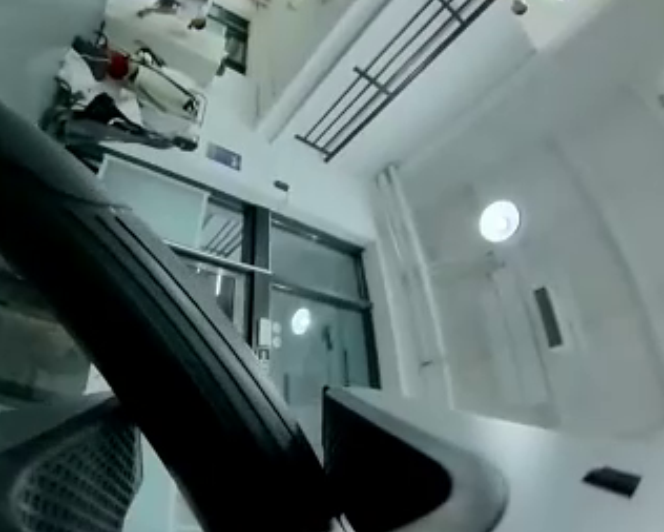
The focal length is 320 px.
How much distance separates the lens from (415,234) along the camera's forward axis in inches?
191.76

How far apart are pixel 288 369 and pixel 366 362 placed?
1.297 metres

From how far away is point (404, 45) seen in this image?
11.465ft

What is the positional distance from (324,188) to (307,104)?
1277 millimetres

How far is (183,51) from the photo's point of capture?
3.282 metres

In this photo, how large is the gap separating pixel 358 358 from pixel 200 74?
439.7 cm

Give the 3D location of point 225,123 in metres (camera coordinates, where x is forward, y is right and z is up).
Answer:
(3.823, -1.341, 1.917)

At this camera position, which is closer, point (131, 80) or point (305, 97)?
point (131, 80)

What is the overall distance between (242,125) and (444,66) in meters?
2.836

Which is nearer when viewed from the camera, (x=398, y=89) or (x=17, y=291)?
(x=17, y=291)

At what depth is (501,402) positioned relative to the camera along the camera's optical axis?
3716 mm

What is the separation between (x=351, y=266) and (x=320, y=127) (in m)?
2.140

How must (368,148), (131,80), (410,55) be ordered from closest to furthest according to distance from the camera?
(131,80) → (410,55) → (368,148)

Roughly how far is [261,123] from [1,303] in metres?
3.714

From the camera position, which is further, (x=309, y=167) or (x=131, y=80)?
(x=309, y=167)

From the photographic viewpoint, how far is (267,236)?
12.699 feet

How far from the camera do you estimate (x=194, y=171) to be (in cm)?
330.3

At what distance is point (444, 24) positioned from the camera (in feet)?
10.802

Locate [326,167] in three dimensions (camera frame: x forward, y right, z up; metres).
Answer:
(4.966, -0.044, 1.553)

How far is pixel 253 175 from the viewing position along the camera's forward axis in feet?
12.378

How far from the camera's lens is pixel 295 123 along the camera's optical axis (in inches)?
159.27

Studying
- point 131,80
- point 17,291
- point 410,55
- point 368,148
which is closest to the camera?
point 17,291

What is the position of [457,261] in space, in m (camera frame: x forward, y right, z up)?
(4.675, 1.789, 0.045)
